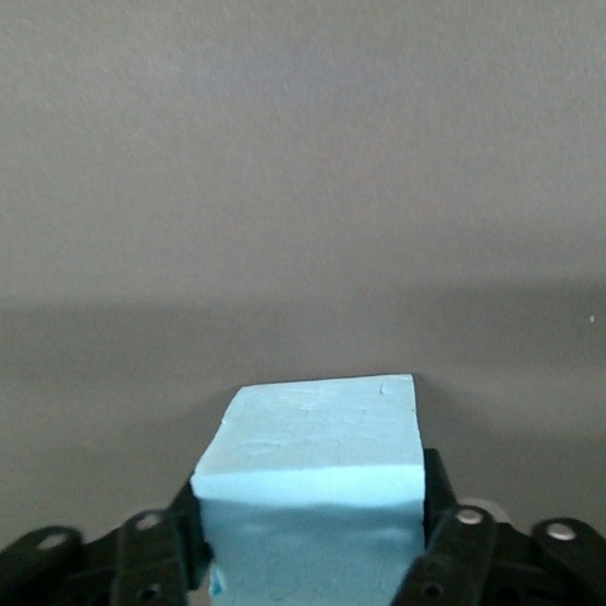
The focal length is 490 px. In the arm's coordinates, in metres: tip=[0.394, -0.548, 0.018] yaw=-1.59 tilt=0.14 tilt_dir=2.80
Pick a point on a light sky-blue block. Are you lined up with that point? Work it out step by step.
Light sky-blue block: pixel (307, 480)
Going straight down, the gripper lands at: (324, 493)
Gap right in the image ≈ 0.000 m
Gap up in the image ≈ 0.027 m
Image right, in the arm's axes = (cos(yaw), sin(yaw)) = (cos(-1.59), sin(-1.59)) = (-0.019, -1.000)
Image up, in the arm's axes = (-sin(yaw), cos(yaw)) = (1.000, -0.019)
Move = gap right * image right + gap up * image up = 0.000 * (-0.019, -1.000) + 0.027 * (1.000, -0.019) = (0.027, -0.001) m
Target = tip + move = (0.394, -0.548) + (0.027, -0.001) = (0.421, -0.549) m
Length of the move = sqrt(0.027^2 + (-0.001)^2) = 0.027 m
Lined up (within 0.02 m)? 0.027 >= 0.02, so no
